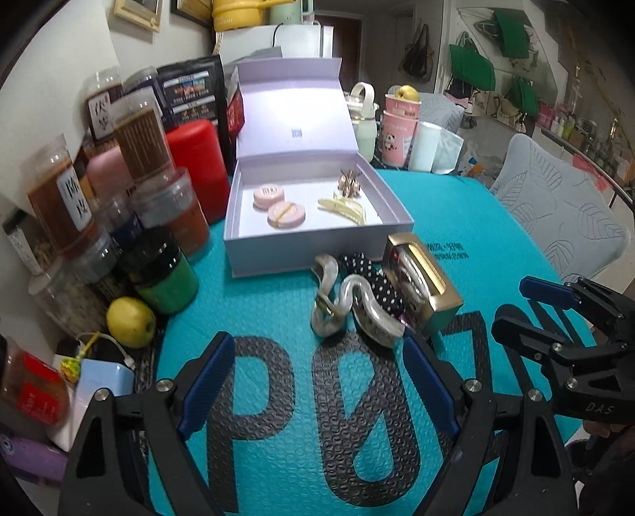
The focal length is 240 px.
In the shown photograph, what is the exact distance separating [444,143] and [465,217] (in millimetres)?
224

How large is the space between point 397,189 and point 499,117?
228.0 centimetres

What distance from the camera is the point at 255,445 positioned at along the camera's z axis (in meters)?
0.16

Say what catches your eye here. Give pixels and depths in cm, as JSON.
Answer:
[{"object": "gold clip", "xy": [349, 183], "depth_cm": 39.1}, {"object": "yellow hair clip", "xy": [343, 208], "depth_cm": 35.7}, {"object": "green jar", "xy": [167, 278], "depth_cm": 21.4}, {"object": "red canister", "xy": [199, 167], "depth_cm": 28.5}, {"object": "gold windowed box", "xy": [425, 278], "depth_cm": 20.8}, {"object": "open lilac gift box", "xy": [314, 254], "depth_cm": 27.9}]

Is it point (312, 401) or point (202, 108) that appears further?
point (202, 108)

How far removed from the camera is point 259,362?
212 mm

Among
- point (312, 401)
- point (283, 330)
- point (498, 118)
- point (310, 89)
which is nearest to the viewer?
point (312, 401)

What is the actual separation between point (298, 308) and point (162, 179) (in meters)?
0.22

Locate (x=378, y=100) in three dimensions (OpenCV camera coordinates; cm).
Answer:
(81.8, -221.6, 258.4)

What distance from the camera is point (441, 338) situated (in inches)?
9.05

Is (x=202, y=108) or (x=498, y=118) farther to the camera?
(x=498, y=118)

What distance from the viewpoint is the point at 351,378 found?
20.4 centimetres

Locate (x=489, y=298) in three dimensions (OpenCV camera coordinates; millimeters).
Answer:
(232, 40, 266)

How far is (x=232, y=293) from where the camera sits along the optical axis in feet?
0.87

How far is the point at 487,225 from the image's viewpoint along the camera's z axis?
37.9cm

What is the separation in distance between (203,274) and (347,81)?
4034mm

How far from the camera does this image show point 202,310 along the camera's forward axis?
24.8 cm

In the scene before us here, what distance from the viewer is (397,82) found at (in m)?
2.03
